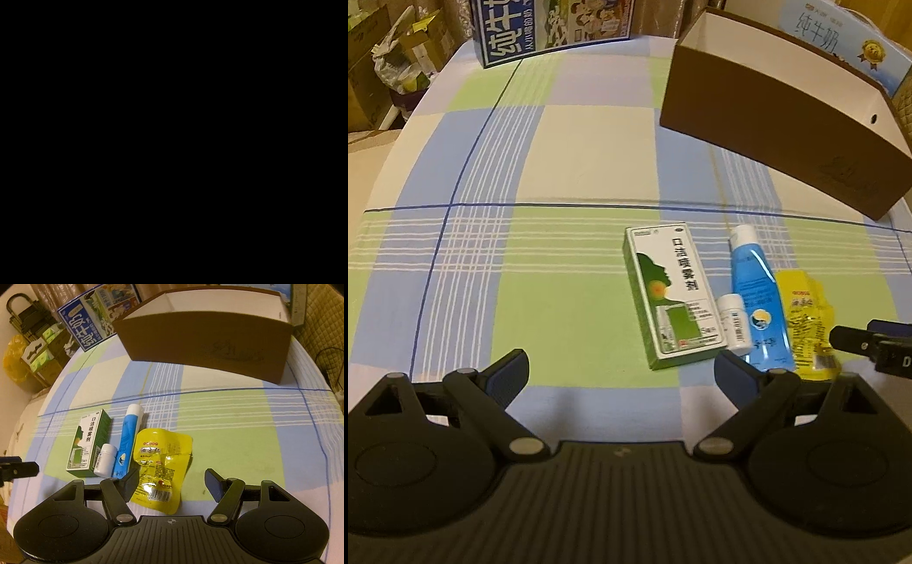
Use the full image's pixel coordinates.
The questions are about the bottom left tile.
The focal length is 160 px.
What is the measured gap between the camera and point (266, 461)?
0.180 m

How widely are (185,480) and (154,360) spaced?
0.271m

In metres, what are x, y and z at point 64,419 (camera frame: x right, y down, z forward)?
(-0.272, -0.034, 0.340)

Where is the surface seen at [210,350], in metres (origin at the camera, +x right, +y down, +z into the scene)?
(0.067, -0.142, 0.245)

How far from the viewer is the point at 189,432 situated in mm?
233

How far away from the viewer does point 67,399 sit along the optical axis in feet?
1.250

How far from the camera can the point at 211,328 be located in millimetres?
203

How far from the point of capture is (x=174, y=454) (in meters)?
0.208

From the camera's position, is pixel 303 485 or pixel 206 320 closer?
pixel 303 485

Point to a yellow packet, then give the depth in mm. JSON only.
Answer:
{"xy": [161, 467], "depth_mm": 199}

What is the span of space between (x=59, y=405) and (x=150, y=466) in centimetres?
37.4

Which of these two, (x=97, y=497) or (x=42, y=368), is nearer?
(x=97, y=497)

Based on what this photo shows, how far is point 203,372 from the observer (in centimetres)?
28.5

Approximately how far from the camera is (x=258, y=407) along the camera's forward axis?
221 millimetres

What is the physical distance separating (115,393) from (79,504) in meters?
0.301

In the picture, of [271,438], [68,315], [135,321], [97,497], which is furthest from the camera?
[68,315]

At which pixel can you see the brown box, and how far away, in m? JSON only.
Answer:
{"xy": [206, 344], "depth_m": 0.238}

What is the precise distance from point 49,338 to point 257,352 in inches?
65.38

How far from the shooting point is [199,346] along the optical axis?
248 millimetres
